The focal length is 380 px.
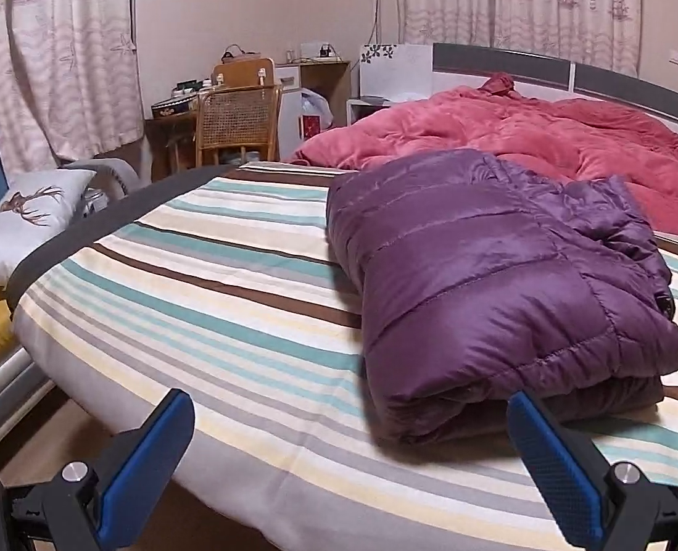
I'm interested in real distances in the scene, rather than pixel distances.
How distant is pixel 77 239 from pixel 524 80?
245.5cm

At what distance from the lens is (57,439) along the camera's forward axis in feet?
2.48

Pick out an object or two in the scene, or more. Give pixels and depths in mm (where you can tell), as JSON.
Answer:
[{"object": "purple jacket", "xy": [496, 281], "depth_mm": 239}, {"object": "bed", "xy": [238, 306], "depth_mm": 344}, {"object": "red quilt", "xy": [596, 145]}]

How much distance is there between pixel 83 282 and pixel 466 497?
46.3cm

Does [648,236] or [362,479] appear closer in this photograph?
[362,479]

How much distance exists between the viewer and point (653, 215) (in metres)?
0.57

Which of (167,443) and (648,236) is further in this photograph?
(648,236)

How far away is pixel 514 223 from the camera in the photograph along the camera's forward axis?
290 mm

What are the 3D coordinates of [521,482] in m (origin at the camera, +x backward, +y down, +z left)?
(-0.197, 0.132, -0.117)

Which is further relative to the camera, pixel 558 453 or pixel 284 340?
pixel 284 340

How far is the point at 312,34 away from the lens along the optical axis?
2.51 meters

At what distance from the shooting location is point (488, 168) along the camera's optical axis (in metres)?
0.39

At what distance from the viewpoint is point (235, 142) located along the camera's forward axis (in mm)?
1482

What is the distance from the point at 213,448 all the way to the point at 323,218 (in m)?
0.34

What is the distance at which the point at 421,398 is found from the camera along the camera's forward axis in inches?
8.56

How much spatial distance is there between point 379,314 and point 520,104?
1.96 meters

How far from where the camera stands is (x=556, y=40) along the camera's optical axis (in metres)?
1.77

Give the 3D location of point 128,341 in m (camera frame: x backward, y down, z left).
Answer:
(-0.305, 0.058, 0.193)
